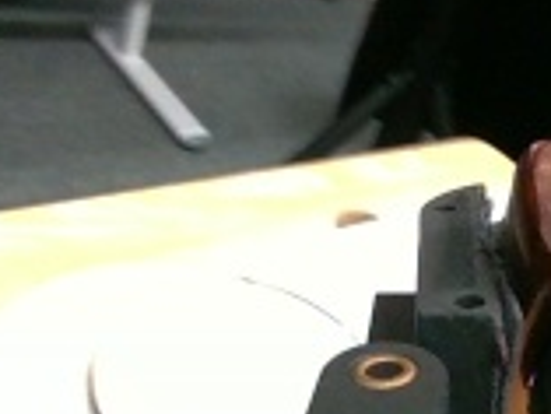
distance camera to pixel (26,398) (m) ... 0.343
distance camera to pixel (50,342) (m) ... 0.368
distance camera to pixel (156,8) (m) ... 2.335
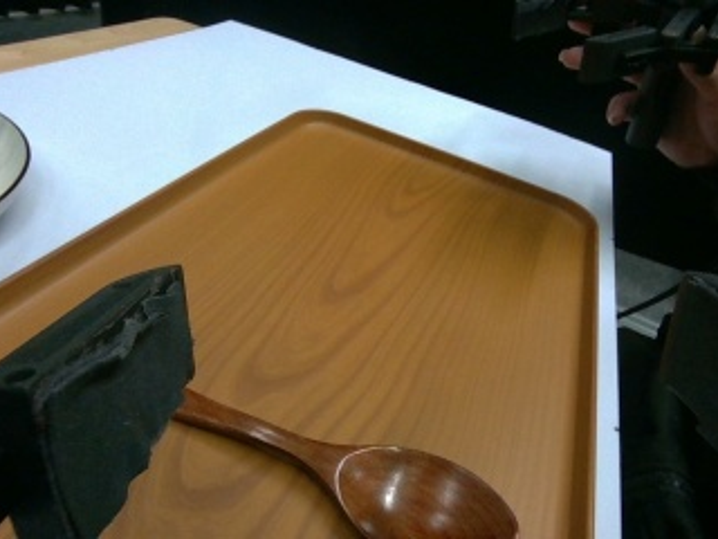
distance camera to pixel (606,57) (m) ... 0.260
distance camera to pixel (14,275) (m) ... 0.225
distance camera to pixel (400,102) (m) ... 0.530
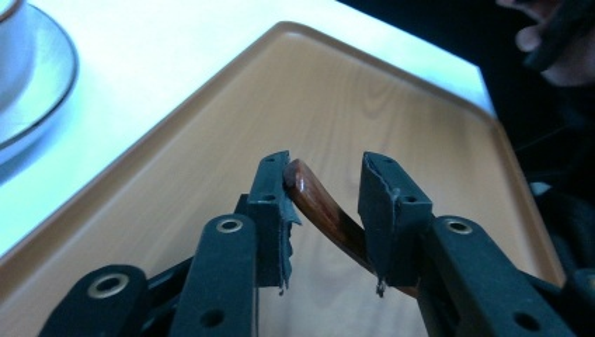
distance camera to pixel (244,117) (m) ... 0.218
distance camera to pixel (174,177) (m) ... 0.164
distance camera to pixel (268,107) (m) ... 0.236
